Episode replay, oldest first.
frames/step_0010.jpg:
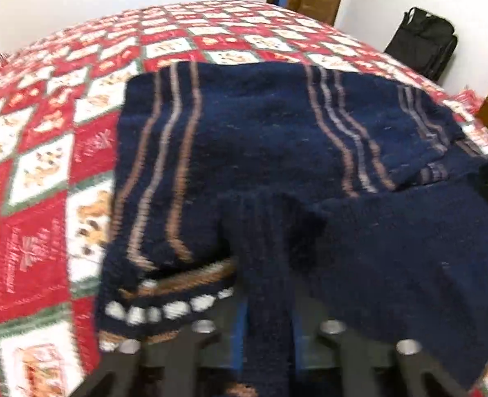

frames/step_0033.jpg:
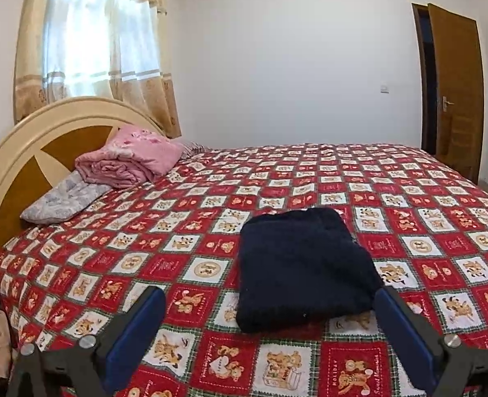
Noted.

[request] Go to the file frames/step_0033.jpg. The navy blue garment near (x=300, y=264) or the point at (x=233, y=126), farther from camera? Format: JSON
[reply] {"answer": "point at (x=233, y=126)"}
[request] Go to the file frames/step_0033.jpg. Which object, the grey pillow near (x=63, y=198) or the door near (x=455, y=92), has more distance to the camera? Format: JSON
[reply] {"answer": "door"}
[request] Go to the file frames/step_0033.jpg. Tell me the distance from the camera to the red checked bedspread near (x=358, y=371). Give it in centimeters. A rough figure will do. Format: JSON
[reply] {"answer_cm": 24}
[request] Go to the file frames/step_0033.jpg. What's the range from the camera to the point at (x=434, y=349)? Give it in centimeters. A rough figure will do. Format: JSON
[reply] {"answer_cm": 5}
